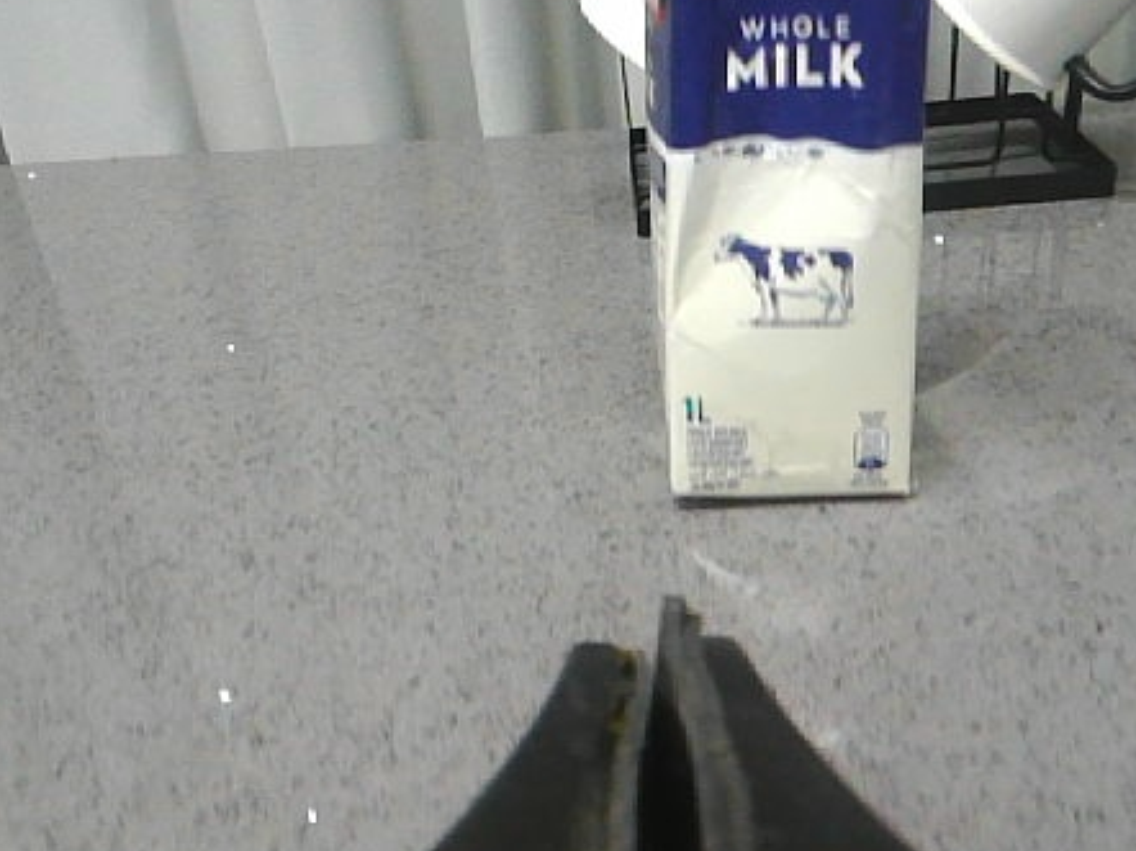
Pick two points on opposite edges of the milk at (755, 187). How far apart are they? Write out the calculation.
True size ≈ 7.2 cm
Opposite edges: (654, 187), (921, 187)
Apparent size = 921 - 654 = 267 px
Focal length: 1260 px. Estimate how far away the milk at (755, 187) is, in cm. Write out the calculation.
Depth = focal length · true size / apparent size = 1260 · 7.2 / 267 = 34.0 cm
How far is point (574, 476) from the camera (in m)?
0.42
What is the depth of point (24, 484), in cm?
43.9
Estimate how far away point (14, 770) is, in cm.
31.6
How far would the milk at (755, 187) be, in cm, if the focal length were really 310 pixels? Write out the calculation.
Depth = focal length · true size / apparent size = 310 · 7.2 / 267 = 8.4 cm
